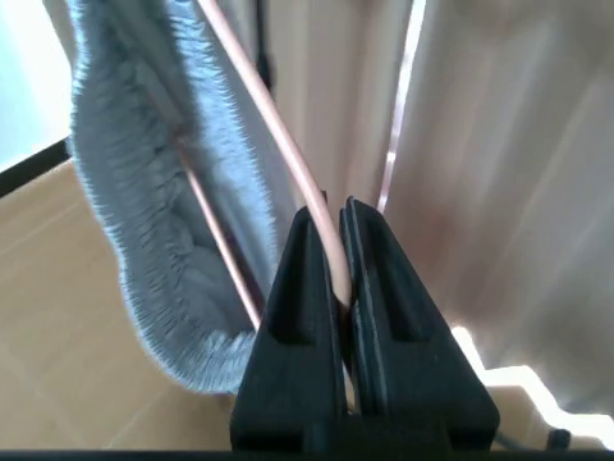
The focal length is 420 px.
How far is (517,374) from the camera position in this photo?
41.16 inches

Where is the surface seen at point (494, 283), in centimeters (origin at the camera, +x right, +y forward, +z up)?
(40.8, 90.6, -11.6)

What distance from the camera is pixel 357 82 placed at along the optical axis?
74.7 cm

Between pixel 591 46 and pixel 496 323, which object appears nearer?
pixel 591 46

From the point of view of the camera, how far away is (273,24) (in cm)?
75.5

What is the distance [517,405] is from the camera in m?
1.003

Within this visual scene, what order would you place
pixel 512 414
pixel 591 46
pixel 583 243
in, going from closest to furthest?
1. pixel 591 46
2. pixel 583 243
3. pixel 512 414

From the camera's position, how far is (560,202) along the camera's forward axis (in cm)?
69.8

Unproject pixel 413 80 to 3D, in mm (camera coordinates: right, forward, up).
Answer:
(177, 691, 249)

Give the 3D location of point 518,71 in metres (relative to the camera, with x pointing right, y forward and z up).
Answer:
(0.302, 0.593, 0.227)

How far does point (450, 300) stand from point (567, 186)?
0.437m

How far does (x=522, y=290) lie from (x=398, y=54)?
0.554m

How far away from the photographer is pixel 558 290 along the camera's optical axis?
822 mm

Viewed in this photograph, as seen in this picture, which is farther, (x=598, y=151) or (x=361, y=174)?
(x=361, y=174)

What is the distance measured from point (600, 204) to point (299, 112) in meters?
0.565

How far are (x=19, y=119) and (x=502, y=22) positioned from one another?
5.405ft

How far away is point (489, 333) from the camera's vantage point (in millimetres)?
1032

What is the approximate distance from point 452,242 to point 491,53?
414 millimetres

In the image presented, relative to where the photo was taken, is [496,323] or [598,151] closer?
[598,151]

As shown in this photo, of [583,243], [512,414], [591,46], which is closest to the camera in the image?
[591,46]

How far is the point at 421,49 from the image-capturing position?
645 mm

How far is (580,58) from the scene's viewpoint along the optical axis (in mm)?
542

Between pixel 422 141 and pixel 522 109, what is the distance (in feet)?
0.595
